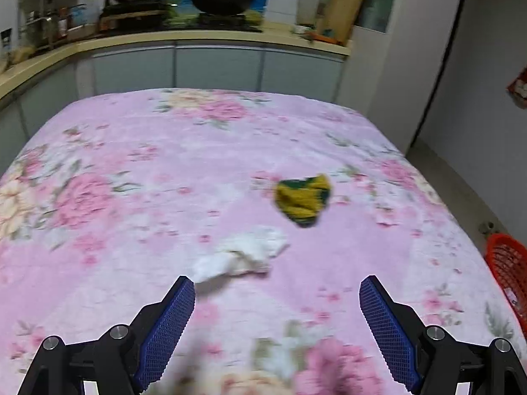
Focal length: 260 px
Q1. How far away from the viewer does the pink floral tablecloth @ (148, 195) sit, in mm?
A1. From where the picture was taken, the pink floral tablecloth @ (148, 195) is about 245 millimetres away.

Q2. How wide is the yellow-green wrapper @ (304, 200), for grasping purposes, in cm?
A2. The width across the yellow-green wrapper @ (304, 200) works out to 5.5 centimetres.

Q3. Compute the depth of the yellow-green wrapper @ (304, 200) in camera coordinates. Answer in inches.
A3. In this image, the depth of the yellow-green wrapper @ (304, 200) is roughly 9.5 inches.

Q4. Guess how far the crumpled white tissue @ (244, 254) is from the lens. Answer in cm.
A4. The crumpled white tissue @ (244, 254) sits 21.6 centimetres from the camera.

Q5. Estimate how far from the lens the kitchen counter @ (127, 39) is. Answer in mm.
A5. The camera is separated from the kitchen counter @ (127, 39) by 727 millimetres.

